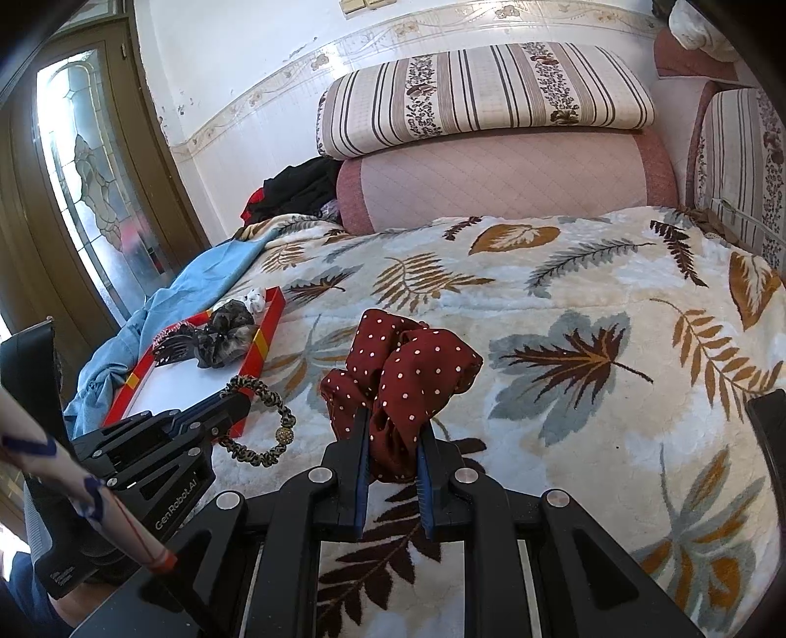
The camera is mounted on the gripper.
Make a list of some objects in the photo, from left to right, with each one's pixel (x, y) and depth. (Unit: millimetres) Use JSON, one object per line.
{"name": "black clothing", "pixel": [304, 188], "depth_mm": 794}
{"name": "pink sofa cushion", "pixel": [574, 172], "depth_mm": 436}

